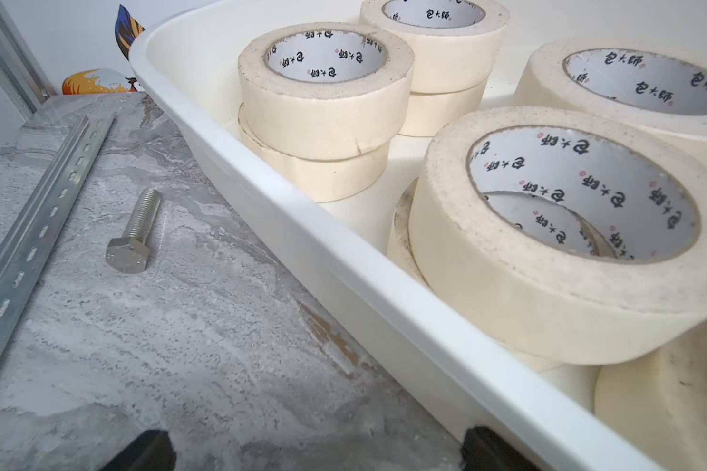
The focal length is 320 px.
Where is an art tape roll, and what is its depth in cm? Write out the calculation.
Location: (293, 90)
Edge pixels: (242, 91), (409, 91)
Size in pixels = 409 - 242 = 167 px
Physical size ≈ 9.8 cm
Depth = focal length * physical size / size in pixels = 320 * 9.8 / 167 = 18.8 cm
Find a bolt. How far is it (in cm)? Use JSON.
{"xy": [129, 252], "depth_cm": 19.1}
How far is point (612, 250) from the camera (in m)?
0.137
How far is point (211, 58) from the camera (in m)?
0.227
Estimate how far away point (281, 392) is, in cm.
15.4
